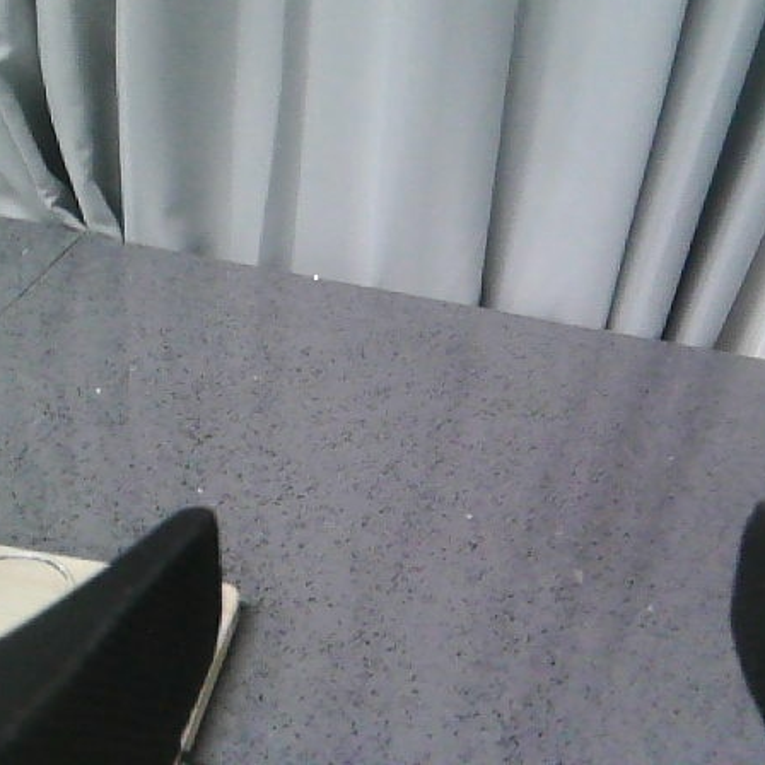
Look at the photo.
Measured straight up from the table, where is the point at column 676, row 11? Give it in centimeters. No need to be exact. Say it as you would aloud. twenty-six centimetres
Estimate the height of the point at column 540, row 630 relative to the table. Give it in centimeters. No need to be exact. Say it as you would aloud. zero centimetres
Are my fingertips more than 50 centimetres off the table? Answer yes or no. no
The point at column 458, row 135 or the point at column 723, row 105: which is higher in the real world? the point at column 723, row 105
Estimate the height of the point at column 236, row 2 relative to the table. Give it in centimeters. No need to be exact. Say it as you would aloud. twenty centimetres
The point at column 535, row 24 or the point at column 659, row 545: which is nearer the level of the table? the point at column 659, row 545
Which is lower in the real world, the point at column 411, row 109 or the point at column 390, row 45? the point at column 411, row 109
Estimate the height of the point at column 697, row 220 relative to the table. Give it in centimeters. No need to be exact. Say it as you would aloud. eleven centimetres
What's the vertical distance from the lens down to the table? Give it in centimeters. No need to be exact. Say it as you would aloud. thirty-five centimetres
